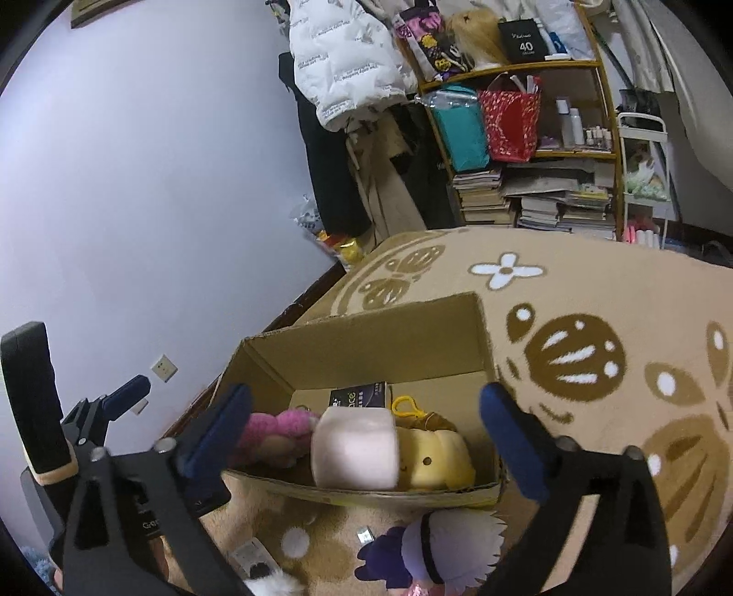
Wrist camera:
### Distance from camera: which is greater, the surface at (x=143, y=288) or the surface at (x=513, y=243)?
the surface at (x=143, y=288)

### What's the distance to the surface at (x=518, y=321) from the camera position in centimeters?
29.5 cm

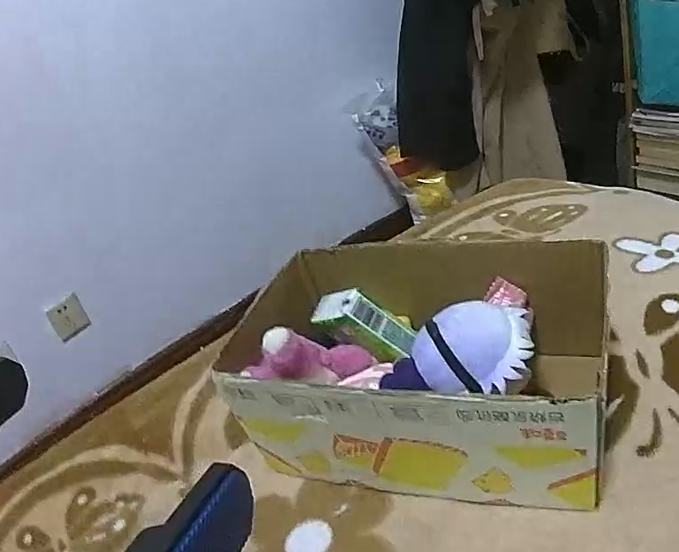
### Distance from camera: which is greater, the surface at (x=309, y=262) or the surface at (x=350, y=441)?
the surface at (x=309, y=262)

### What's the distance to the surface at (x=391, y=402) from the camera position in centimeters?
28.4 cm

